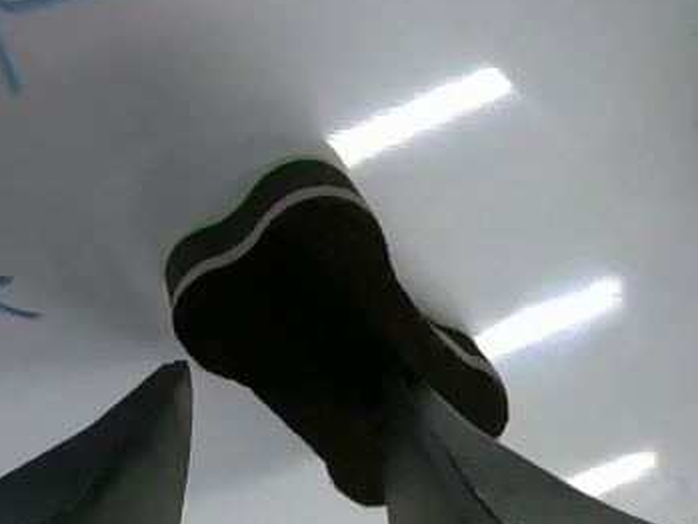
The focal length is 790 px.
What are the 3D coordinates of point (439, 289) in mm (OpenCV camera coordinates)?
(18, 6, 165)

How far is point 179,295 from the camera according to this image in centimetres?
13.3

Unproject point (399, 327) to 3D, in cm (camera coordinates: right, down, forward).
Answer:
(0.9, 1.2, 14.4)

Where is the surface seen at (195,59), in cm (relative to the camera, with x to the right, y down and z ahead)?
(-2.6, -3.4, 13.3)

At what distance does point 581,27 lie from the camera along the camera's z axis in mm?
144

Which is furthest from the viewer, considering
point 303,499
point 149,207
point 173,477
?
point 303,499

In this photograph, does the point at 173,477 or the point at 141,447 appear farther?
the point at 173,477

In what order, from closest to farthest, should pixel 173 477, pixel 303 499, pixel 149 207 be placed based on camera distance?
pixel 173 477 → pixel 149 207 → pixel 303 499

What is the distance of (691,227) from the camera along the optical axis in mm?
171

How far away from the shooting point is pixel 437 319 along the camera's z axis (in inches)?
6.61

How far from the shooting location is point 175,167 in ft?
0.461

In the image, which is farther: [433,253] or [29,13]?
[433,253]

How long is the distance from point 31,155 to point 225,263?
0.040m

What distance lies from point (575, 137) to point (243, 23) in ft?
0.220

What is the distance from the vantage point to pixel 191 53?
13.2 centimetres

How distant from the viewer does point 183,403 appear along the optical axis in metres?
0.132

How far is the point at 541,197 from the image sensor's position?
6.27 inches

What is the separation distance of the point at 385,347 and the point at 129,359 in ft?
0.175

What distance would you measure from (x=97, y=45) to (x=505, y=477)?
0.093 m

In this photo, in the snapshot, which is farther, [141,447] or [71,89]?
[71,89]

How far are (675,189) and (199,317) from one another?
10.0 cm

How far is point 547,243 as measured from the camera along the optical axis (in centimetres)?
16.5

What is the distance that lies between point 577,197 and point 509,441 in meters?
0.063
